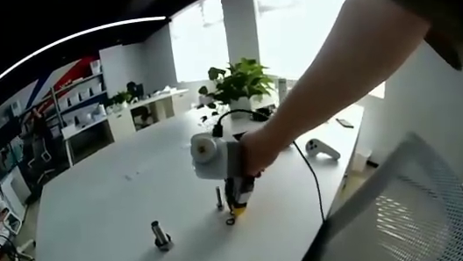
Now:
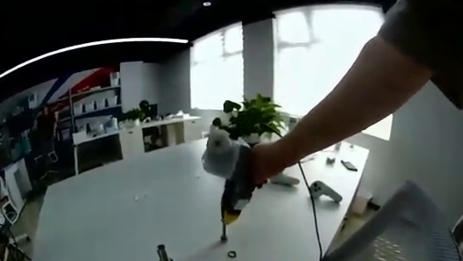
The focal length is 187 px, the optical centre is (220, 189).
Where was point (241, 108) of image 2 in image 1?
[227, 73]
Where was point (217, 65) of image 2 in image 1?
[198, 36]
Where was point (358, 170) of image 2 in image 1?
[354, 128]
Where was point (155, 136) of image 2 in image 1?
[145, 115]
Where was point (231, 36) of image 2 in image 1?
[210, 6]
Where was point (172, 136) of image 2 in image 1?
[161, 111]
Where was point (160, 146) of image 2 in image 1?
[150, 123]
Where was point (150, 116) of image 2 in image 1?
[137, 96]
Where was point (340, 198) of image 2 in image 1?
[338, 155]
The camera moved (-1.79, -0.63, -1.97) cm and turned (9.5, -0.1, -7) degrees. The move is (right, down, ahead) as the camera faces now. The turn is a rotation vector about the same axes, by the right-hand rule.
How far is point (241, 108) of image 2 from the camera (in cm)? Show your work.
Match in image 1: (227, 73)
Lens distortion: too large to triangulate
Depth ≈ 99.4 cm
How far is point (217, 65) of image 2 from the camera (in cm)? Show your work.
Match in image 1: (198, 36)
Lens distortion: too large to triangulate
Depth ≈ 332.5 cm
